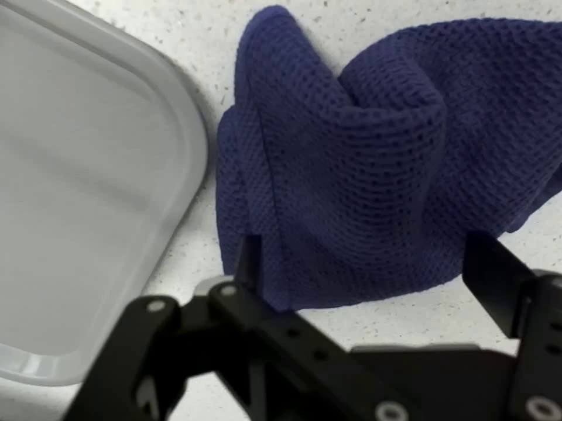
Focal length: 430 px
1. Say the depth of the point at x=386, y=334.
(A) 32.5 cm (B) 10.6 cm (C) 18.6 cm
A
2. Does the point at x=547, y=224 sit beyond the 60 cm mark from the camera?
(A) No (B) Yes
A
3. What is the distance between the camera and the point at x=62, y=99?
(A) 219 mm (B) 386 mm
A
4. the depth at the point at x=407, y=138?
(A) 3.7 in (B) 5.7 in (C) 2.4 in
B
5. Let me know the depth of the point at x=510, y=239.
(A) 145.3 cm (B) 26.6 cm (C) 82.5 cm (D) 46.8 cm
B
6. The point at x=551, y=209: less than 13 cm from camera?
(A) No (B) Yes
A
